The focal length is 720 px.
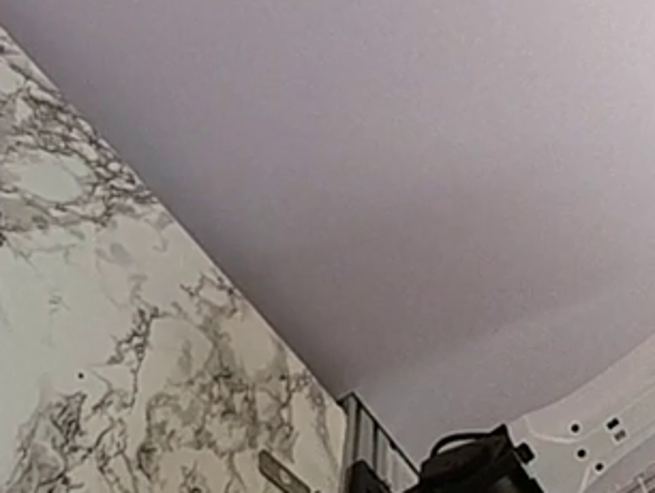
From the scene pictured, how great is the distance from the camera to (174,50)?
657 millimetres

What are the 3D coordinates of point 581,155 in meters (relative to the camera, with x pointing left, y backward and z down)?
(-0.238, -0.655, -0.090)

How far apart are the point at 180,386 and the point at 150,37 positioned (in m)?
0.354

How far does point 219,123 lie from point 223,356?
0.772 ft

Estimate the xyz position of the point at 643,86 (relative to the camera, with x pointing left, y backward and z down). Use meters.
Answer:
(-0.297, -0.635, -0.156)

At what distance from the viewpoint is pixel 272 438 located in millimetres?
530

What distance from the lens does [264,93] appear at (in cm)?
66.2

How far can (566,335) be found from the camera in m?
0.698

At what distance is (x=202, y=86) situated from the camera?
664mm

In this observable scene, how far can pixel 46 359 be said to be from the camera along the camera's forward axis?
0.368m

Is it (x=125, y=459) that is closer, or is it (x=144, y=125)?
(x=125, y=459)

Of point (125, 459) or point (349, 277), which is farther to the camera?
point (349, 277)

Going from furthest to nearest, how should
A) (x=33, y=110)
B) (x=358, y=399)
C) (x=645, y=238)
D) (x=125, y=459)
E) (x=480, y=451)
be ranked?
(x=358, y=399) → (x=645, y=238) → (x=33, y=110) → (x=480, y=451) → (x=125, y=459)

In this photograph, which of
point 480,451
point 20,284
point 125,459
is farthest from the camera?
point 480,451

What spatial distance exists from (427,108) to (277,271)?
211mm

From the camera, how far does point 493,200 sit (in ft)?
2.207

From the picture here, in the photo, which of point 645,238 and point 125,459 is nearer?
point 125,459

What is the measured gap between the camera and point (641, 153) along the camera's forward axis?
2.133 feet

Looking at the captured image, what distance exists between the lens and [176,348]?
499mm

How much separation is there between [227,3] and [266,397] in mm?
357

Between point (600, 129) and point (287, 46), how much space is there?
0.297 m

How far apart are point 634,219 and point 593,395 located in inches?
9.98

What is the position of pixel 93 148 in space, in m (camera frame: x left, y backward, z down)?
(0.201, -0.605, -0.088)
